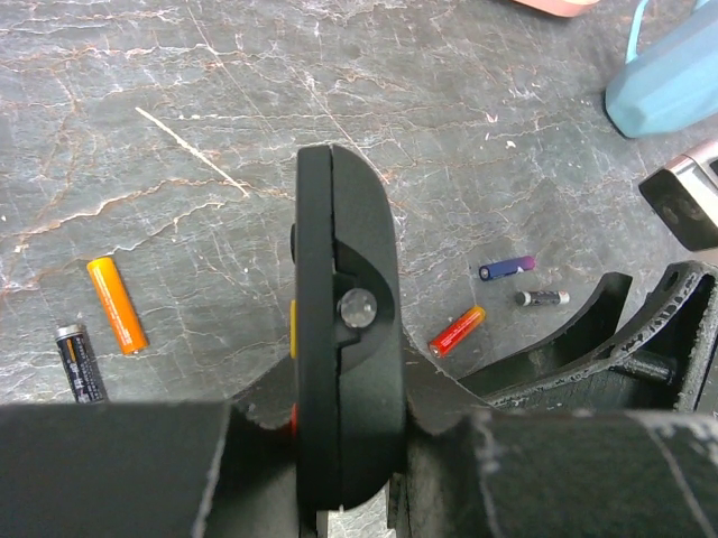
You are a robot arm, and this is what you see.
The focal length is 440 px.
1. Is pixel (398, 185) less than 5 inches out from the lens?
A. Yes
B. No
B.
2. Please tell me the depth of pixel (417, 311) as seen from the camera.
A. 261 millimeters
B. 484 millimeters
A.
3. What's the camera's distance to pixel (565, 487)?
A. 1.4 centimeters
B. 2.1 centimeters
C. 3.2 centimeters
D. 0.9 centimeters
C.
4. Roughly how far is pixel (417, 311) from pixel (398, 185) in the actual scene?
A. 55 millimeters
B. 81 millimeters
B.
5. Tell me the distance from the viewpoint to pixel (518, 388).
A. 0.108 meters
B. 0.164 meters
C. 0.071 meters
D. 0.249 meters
B.
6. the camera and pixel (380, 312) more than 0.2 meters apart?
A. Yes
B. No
B.
